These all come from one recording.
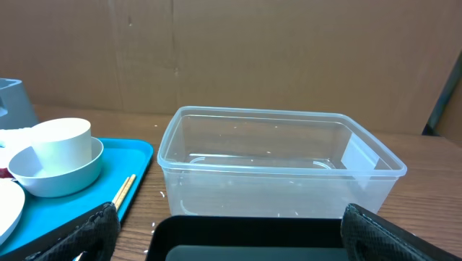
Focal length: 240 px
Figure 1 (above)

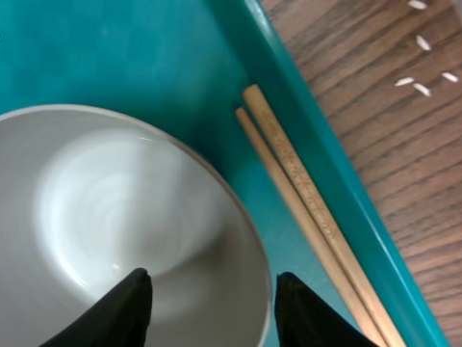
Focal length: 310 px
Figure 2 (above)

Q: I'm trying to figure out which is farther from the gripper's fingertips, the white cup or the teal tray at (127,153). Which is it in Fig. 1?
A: teal tray
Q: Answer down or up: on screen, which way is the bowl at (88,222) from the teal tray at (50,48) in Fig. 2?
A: down
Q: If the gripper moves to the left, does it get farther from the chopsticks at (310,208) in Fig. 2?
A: yep
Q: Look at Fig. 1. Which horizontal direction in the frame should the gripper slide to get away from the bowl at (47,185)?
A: right
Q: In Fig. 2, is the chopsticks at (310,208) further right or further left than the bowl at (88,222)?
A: right
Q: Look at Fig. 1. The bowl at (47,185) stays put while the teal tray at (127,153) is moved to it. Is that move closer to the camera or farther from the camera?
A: closer
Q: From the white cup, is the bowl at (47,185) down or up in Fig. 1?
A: down
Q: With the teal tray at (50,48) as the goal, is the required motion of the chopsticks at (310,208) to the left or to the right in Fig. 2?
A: left
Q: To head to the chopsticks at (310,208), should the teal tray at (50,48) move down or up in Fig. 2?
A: down
